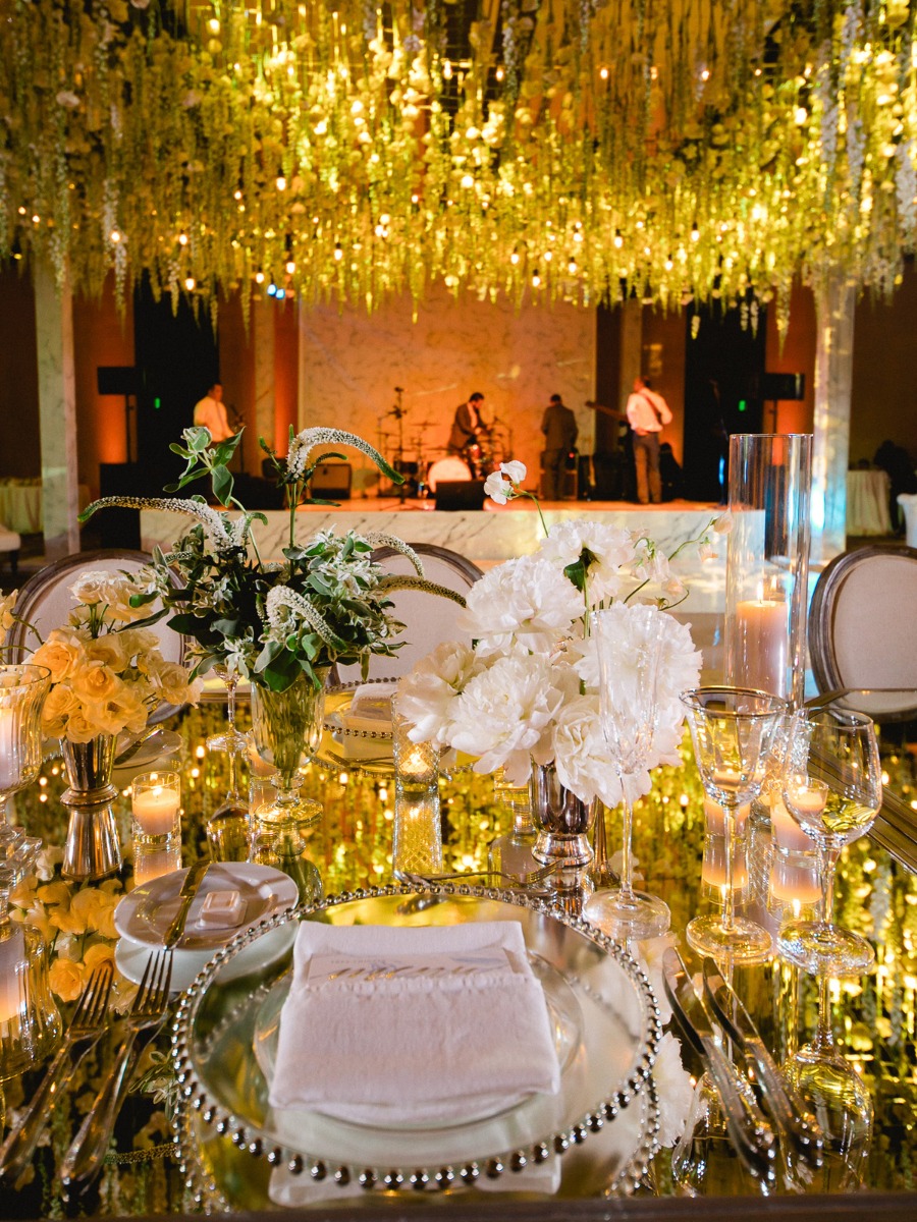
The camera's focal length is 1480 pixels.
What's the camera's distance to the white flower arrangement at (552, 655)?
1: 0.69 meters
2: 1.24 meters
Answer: 2
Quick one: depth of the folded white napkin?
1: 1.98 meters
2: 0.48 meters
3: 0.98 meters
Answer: 3
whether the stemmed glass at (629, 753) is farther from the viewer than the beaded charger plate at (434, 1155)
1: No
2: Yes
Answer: 2
